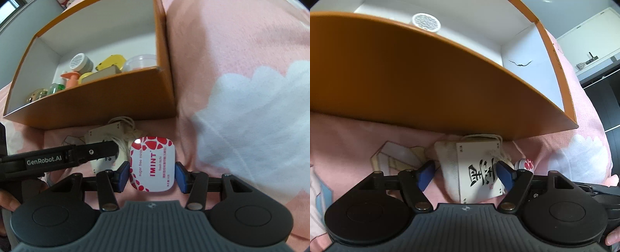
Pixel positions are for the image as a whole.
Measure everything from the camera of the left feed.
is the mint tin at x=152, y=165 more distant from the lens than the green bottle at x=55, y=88 No.
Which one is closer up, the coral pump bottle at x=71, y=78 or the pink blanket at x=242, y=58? The pink blanket.
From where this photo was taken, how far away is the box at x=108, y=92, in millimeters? Approx. 121 millimeters.
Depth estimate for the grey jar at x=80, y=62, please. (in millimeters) Approx. 229 millimeters.
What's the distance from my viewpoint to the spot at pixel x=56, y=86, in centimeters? Approx. 22.2 centimeters.
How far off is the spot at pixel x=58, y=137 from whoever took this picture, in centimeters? Approx. 23.3 centimeters.
